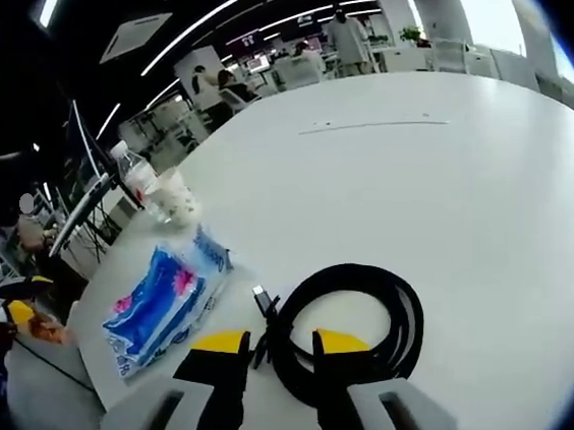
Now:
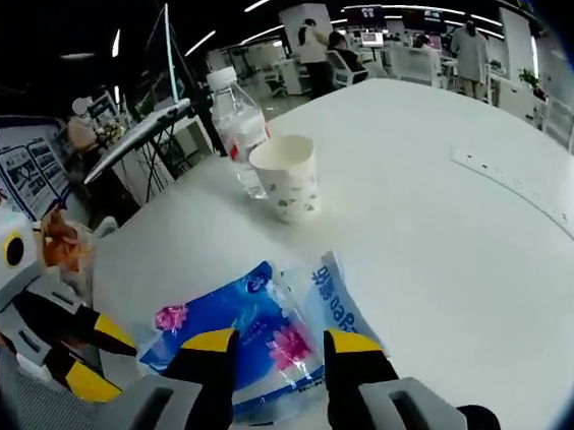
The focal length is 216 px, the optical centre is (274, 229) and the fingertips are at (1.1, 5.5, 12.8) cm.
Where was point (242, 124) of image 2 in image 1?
[138, 173]
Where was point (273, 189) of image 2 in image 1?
[162, 205]
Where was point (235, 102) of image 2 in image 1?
[130, 162]
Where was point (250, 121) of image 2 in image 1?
[143, 170]
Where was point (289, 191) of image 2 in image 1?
[170, 201]
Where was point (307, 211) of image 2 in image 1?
[190, 212]
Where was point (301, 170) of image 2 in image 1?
[172, 184]
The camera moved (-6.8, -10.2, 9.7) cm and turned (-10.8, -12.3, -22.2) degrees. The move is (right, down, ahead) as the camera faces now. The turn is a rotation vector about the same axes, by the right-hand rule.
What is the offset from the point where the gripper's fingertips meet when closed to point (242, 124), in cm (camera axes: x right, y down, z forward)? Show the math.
Same point in image 1: (138, 173)
Lens distortion: too large to triangulate
Depth ≈ 21.2 cm
Right of the camera ≈ -3.5 cm
Down from the camera ≈ -11.4 cm
From the fingertips = (right, down, depth) − fingertips = (-3.5, -11.4, 21.2) − (1.1, 5.5, 12.8) = (-4.6, -16.9, 8.4) cm
Is that point where the fingertips would close? no
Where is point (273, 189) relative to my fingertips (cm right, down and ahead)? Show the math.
Same point in image 1: (162, 205)
Lens distortion: too large to triangulate
Depth ≈ 20.5 cm
Right of the camera = (x − centre x) × depth / focal length = (273 − 274) × 20.5 / 216 = -0.1 cm
Down from the camera = (y − centre y) × depth / focal length = (189 − 229) × 20.5 / 216 = -3.8 cm
From the fingertips = (right, down, depth) − fingertips = (-0.1, -3.8, 20.5) − (1.1, 5.5, 12.8) = (-1.2, -9.3, 7.7) cm
Is that point where the fingertips would close? no
